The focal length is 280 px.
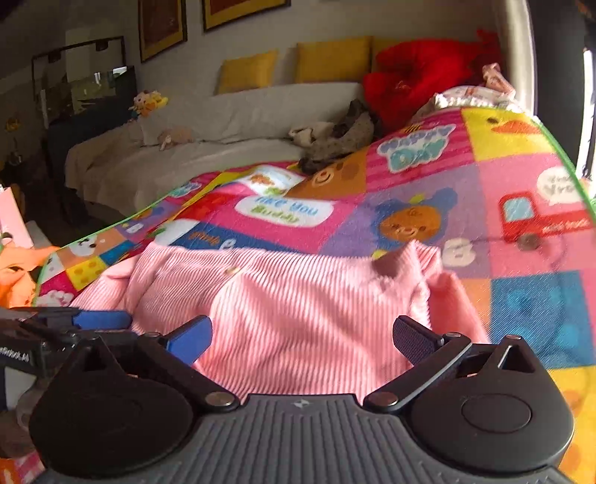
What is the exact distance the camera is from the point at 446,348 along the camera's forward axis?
0.08 meters

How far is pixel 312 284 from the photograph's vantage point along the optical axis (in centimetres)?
19.9

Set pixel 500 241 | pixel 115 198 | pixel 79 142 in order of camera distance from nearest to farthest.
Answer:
pixel 500 241 < pixel 115 198 < pixel 79 142

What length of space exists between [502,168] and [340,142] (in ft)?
1.93

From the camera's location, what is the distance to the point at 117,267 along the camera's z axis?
256 millimetres

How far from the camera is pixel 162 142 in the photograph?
4.443 feet

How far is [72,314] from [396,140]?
1.729ft

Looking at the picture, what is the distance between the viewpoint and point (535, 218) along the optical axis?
218mm

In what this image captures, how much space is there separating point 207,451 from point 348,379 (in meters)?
0.13

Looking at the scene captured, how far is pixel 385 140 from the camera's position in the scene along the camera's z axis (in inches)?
18.74

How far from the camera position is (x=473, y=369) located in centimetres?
7.3

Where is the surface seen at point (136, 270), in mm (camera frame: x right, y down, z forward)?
(-172, 19, 252)

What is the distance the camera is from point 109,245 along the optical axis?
1.920 feet

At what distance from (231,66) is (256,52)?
0.18 m

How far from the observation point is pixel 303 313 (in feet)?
0.61

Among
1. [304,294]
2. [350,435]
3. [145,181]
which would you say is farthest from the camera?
[145,181]

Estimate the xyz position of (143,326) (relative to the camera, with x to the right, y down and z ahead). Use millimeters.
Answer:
(-133, 63, 202)

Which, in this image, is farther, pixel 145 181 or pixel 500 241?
pixel 145 181

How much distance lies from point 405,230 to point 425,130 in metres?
0.22

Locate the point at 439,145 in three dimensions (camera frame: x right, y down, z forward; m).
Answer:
(0.217, -0.167, 0.376)

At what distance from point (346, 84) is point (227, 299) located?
1.14 meters

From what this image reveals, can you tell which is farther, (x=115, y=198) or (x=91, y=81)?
(x=91, y=81)

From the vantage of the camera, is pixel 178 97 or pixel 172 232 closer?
pixel 172 232
